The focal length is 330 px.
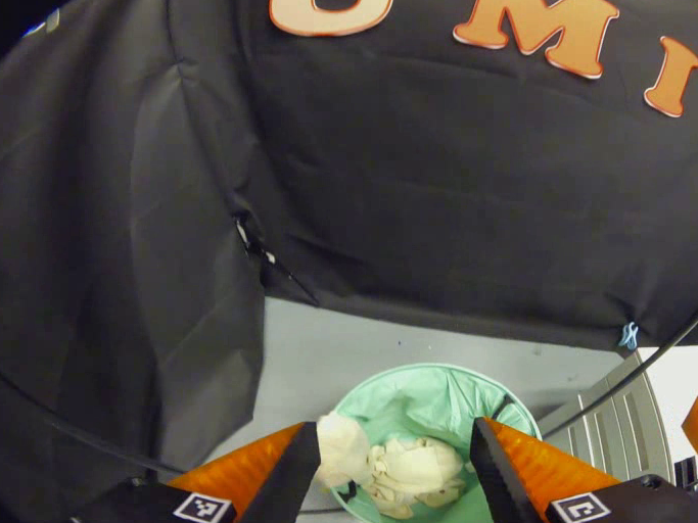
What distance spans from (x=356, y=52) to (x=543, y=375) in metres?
1.420

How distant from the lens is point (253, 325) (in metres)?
1.102

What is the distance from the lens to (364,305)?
116.5 centimetres

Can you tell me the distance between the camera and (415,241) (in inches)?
34.71

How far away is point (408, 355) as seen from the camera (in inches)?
46.44

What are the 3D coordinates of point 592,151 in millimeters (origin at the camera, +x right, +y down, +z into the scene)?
(510, -290, 528)

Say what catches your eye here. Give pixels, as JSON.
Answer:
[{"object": "cream clothes", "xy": [406, 472]}, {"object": "round green laundry hamper", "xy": [447, 403]}]

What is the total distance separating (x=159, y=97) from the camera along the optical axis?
23.36 inches

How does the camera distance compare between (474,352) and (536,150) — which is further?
(474,352)

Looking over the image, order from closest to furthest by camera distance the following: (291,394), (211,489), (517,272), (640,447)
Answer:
(211,489) < (640,447) < (517,272) < (291,394)

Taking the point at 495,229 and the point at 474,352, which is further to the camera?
the point at 474,352

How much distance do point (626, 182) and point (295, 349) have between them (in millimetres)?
1219

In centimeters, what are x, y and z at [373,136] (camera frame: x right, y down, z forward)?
(4.7, -32.3, 69.2)

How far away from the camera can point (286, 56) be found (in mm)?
585

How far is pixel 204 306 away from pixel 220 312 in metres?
0.071

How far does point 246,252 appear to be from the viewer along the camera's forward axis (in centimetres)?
106.5

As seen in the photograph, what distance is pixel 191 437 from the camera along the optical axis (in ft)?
2.596

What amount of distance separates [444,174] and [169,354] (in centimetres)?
87.4
